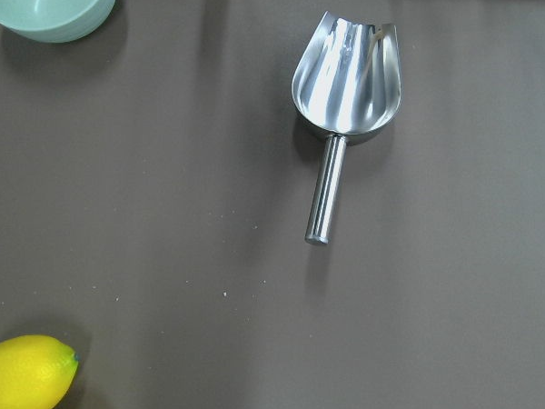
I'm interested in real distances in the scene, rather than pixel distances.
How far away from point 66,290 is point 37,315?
0.03 metres

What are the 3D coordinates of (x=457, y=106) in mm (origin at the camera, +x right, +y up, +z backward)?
(178, 94, -403)

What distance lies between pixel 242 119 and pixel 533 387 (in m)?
0.35

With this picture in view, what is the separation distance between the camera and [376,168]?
0.39 meters

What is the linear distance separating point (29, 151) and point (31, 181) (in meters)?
0.03

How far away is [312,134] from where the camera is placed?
38.4 centimetres

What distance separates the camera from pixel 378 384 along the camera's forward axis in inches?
14.03

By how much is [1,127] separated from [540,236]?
0.52m

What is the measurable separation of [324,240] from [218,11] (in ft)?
0.89

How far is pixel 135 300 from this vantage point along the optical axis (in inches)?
14.95

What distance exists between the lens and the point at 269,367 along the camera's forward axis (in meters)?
0.36

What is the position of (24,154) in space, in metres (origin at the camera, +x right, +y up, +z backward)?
(-0.243, 0.049, -0.413)

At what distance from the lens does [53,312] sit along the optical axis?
1.249ft

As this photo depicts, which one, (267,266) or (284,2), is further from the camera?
(284,2)

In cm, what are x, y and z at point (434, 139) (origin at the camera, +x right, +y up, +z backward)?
(15.4, 6.2, -39.7)

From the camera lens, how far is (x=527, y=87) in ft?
1.32

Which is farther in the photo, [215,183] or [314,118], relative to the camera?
[215,183]

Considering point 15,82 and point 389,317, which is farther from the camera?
point 15,82

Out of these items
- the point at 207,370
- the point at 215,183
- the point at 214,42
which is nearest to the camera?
the point at 207,370

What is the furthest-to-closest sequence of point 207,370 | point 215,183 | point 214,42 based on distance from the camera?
point 214,42 > point 215,183 > point 207,370

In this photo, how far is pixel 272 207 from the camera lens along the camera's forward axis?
1.285ft

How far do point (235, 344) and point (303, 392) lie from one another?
7.0cm

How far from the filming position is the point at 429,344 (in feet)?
1.18
